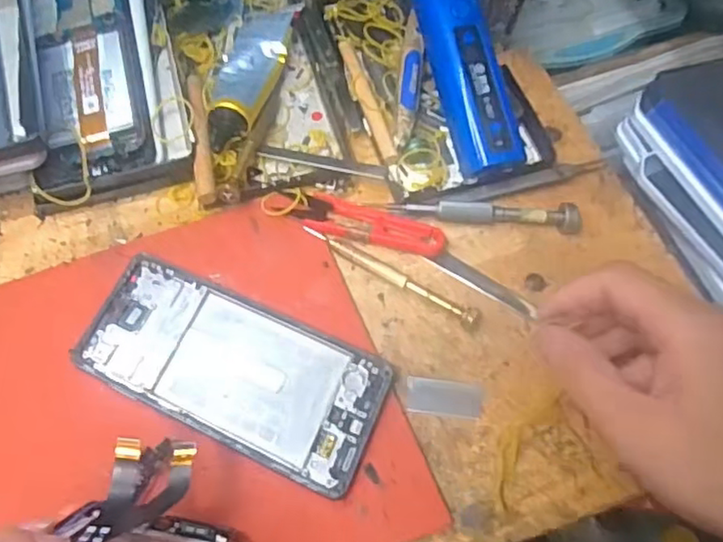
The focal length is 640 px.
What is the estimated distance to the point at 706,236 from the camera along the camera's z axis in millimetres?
414

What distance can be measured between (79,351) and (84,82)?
0.555 ft

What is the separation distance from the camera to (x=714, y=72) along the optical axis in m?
0.424

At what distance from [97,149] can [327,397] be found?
19.9cm

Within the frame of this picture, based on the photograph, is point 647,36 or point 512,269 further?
point 647,36

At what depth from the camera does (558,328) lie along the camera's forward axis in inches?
12.79

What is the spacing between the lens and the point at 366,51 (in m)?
0.431

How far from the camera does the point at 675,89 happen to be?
1.349ft

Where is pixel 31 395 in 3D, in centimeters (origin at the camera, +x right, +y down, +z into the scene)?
(-18.8, 7.1, 34.6)

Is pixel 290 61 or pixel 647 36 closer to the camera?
pixel 290 61

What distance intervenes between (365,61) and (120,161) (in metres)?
0.177

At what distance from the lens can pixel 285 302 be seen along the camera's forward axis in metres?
0.365

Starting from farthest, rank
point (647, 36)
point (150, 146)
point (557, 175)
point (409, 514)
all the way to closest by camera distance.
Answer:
point (647, 36) → point (557, 175) → point (150, 146) → point (409, 514)

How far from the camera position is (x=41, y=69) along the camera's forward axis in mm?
373

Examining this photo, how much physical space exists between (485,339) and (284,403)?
0.118m

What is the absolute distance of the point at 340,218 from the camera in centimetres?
38.6

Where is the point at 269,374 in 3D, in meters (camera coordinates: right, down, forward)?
(-0.051, 0.055, 0.346)

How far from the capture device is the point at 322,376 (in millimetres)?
346

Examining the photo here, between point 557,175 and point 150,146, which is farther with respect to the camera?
point 557,175

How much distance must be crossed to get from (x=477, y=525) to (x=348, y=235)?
0.165 m

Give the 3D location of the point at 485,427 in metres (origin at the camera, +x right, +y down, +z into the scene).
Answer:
(0.061, 0.080, 0.354)

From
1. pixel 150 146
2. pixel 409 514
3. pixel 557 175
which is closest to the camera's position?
pixel 409 514

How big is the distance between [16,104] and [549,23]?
0.462m
